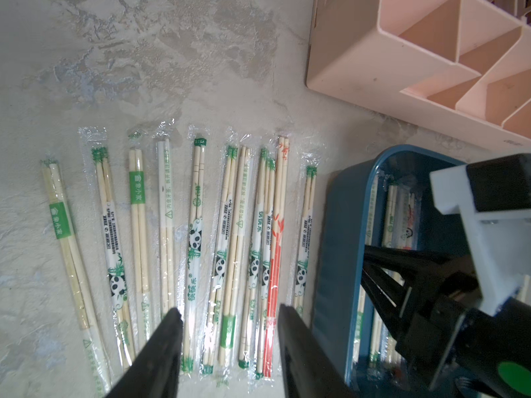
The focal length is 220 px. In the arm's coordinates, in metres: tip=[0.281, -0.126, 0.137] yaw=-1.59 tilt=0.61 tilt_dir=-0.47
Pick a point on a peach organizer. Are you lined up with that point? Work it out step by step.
Peach organizer: pixel (445, 64)
Spot straight below the gripper: (197, 260)
Gap right in the picture ≈ 0.184 m
Gap up in the picture ≈ 0.153 m
Picture right, in the arm's axes = (cos(yaw), sin(yaw)) = (cos(-1.59), sin(-1.59)) = (-0.019, -1.000)
Picture up, in the arm's axes = (-sin(yaw), cos(yaw)) = (1.000, -0.019)
Move = gap right × picture right + gap up × picture up = 0.184 × (-0.019, -1.000) + 0.153 × (1.000, -0.019) = (0.150, -0.187) m
New position = tip + move = (0.281, -0.126) + (0.150, -0.187) = (0.431, -0.313) m
Distance to move = √(0.150² + (-0.187)²) = 0.240 m
Lined up (within 0.02 m)? 0.240 ≥ 0.02, so no
